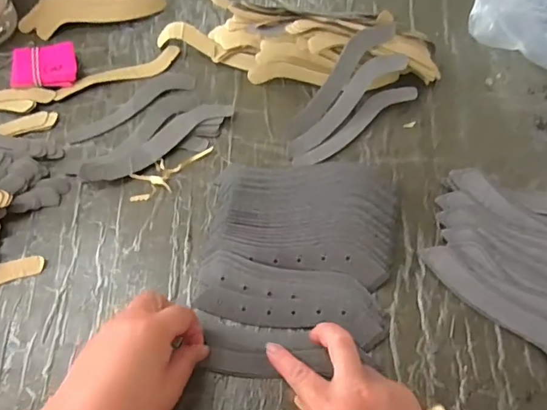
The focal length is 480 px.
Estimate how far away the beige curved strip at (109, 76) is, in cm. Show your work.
Edge pixels: (54, 101), (179, 54)
Real size ≈ 15.0 cm
Apparent size = √((179 − 54)² + (101 − 54)²) = 134 px
Distance from the camera = focal length × real size ÷ apparent size = 480 × 15.0 ÷ 134 = 53.7 cm
